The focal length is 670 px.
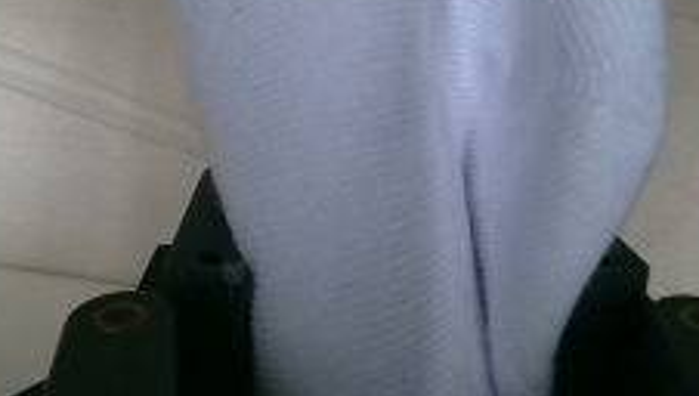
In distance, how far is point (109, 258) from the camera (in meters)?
0.199

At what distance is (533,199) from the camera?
7.6cm

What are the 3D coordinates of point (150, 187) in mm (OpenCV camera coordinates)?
(-60, -3, 198)

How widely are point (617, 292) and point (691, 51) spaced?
5.35 inches

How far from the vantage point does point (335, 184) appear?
7.5 centimetres

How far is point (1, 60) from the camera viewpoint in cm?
19.6

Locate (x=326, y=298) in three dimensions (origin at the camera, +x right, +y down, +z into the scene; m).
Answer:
(-0.003, 0.011, 0.077)

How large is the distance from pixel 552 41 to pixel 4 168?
178 mm

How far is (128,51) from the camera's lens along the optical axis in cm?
19.6

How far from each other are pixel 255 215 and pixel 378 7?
27 millimetres

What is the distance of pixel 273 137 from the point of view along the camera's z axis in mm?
76

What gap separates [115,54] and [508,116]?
0.500 feet

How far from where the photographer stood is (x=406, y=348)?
0.076 metres

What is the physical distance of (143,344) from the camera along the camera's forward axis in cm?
6.8

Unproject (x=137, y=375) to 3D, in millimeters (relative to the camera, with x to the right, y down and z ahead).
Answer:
(-20, 17, 64)

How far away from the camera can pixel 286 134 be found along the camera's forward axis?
0.247ft

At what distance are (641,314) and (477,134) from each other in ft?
0.091
